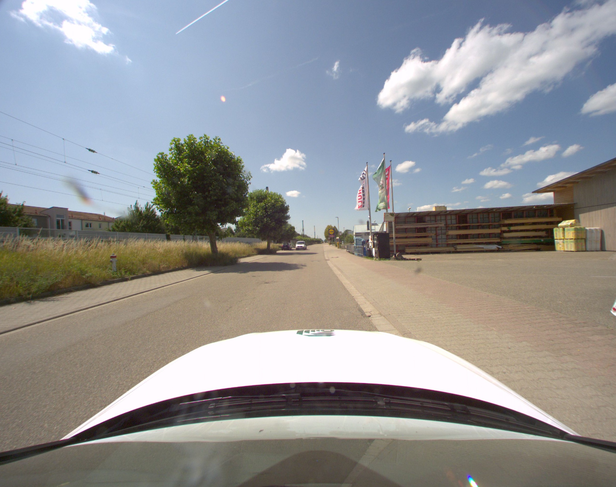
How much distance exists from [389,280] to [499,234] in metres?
33.3

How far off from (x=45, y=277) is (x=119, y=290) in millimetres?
1763

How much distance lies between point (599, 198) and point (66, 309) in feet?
142

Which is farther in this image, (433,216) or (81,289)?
(433,216)

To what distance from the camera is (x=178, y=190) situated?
46.7 ft

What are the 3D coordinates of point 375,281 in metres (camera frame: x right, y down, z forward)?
(2.31, 1.42, 8.48)

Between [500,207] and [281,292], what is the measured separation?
34.2 m

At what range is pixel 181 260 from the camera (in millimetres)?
14496

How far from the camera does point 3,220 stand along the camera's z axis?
22716 mm

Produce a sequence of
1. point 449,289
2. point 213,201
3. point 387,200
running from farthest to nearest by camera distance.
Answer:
point 387,200 > point 213,201 > point 449,289

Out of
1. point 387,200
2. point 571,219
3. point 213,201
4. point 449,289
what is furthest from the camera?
point 571,219

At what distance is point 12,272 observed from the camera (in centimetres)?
685

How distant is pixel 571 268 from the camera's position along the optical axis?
10640 millimetres

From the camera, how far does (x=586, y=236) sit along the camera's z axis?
25733 mm

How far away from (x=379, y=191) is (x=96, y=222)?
5878 centimetres

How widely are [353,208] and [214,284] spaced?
47.5ft

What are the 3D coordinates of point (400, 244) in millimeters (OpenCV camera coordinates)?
(13114, 285, 34286)

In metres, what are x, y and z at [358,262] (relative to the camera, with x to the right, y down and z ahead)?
(3.26, 1.42, 16.40)

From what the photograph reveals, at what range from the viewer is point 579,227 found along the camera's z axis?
25717 mm

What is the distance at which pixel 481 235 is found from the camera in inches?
1272

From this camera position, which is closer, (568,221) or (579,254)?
(579,254)

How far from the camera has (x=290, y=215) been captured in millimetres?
35467

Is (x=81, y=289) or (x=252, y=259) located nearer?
(x=81, y=289)
